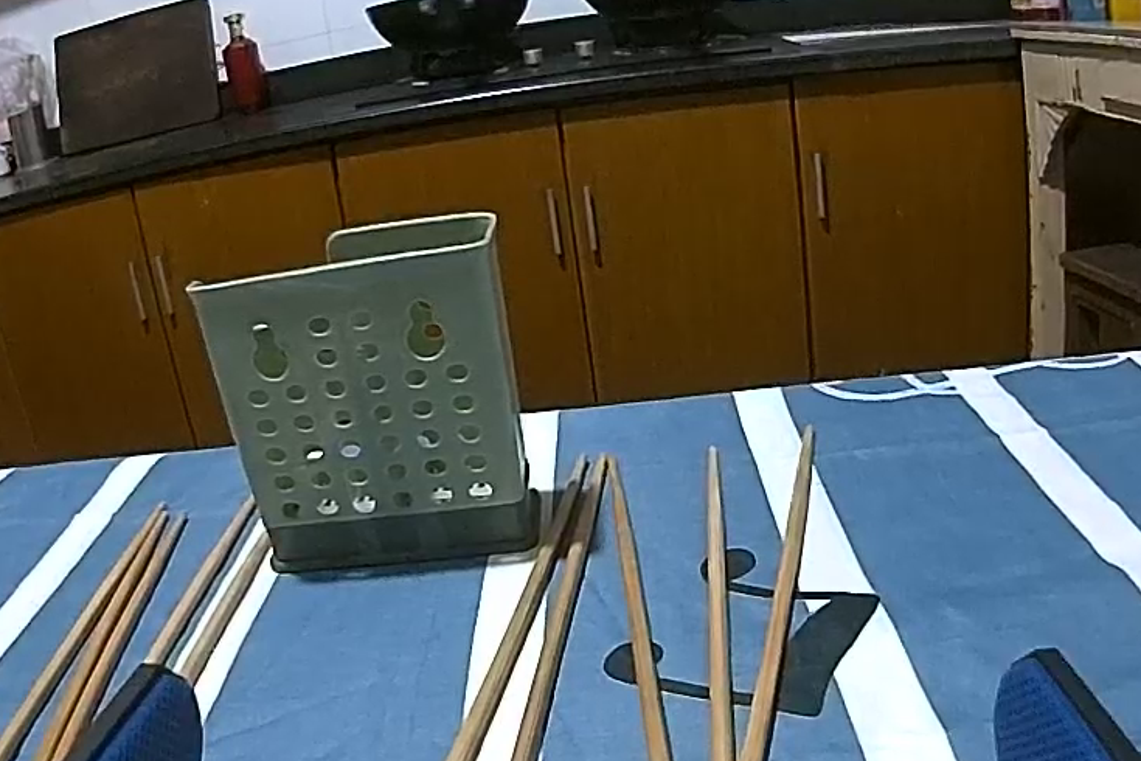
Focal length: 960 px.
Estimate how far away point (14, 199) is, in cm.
152.2
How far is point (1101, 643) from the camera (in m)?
0.31
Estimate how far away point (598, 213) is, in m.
1.55
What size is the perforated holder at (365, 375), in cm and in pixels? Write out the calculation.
Real size ≈ 15.7 cm
Edge pixels: (338, 231), (388, 563)
Size in pixels = √((388 - 338)² + (563 - 231)²) = 336 px
